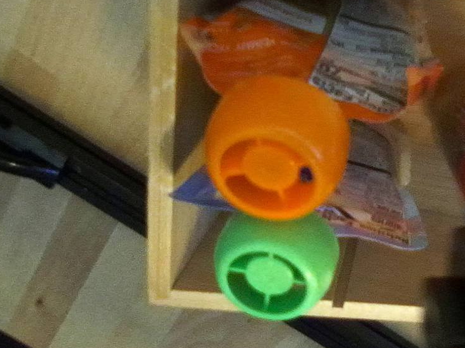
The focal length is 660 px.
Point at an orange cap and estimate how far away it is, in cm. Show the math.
Location: (278, 138)
Endpoints: (205, 132), (346, 163)
Size in the image = sqrt((346 - 205)**2 + (163 - 132)**2) = 144 px
Actual size ~ 3.2 cm
Depth = focal length * actual size / size in the image = 660 * 3.2 / 144 = 14.7 cm
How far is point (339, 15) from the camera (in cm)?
20.7
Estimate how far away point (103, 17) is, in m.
0.31
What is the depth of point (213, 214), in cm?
27.7
